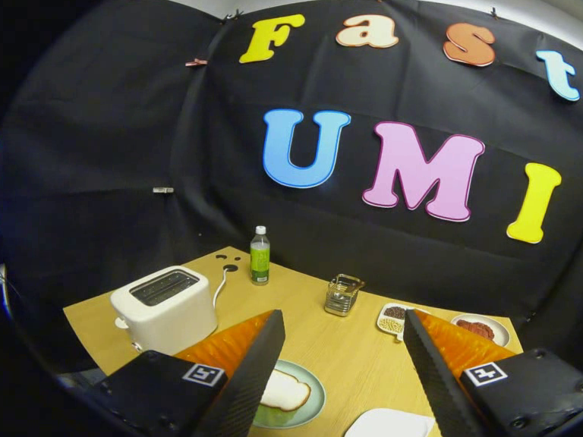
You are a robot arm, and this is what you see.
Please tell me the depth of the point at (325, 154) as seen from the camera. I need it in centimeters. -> 81.1 centimetres
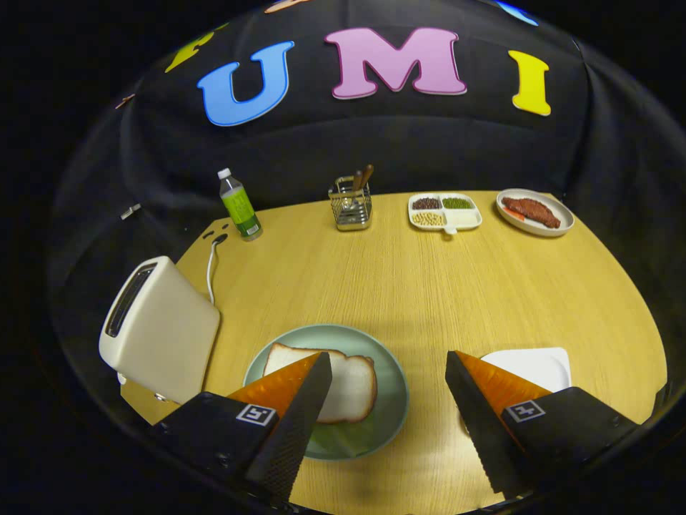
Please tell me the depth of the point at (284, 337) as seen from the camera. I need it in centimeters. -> 28.3 centimetres
